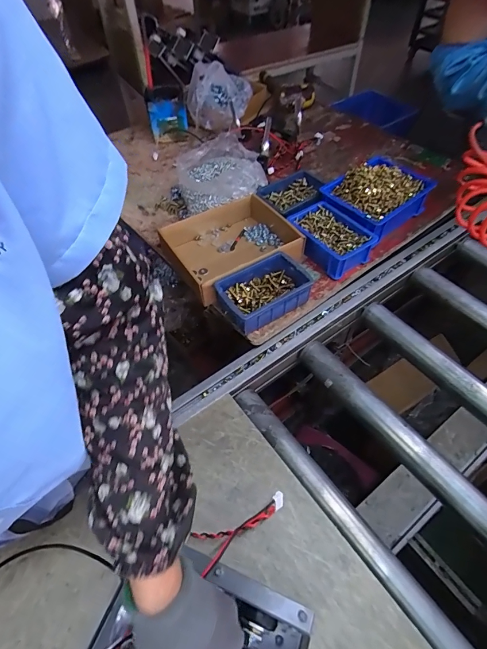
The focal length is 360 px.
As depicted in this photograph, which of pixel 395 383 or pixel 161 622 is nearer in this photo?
pixel 161 622

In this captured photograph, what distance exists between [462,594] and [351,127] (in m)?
1.222

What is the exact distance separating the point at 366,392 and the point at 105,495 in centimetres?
42.2

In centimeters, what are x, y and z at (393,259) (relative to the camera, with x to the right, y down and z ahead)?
(29.7, -12.8, 71.1)

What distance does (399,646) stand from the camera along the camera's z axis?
37.8cm

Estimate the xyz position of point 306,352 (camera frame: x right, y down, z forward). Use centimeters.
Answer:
(10.7, 4.7, 61.1)

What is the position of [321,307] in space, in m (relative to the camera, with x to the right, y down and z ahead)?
(0.139, -0.030, 0.641)

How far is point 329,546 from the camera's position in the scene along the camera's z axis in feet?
1.410

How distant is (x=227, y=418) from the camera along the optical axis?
526 millimetres

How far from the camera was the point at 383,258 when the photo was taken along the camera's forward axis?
69.6 cm

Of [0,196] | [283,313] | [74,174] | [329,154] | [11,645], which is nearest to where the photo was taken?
[0,196]

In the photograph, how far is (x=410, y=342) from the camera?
2.035 ft

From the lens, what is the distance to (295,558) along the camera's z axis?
1.388 ft

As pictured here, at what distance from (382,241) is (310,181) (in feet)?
0.689

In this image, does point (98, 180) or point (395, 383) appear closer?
point (98, 180)

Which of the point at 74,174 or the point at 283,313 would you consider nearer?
the point at 74,174

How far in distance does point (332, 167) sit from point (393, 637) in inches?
34.96

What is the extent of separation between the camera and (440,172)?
0.871 metres

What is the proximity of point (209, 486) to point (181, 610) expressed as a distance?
212mm

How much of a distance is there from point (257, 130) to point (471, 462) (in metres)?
0.920

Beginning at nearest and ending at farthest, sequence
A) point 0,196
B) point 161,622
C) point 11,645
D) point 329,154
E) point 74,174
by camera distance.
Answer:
point 0,196 < point 74,174 < point 161,622 < point 11,645 < point 329,154

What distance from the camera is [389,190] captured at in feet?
2.284

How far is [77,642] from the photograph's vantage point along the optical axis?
1.266ft
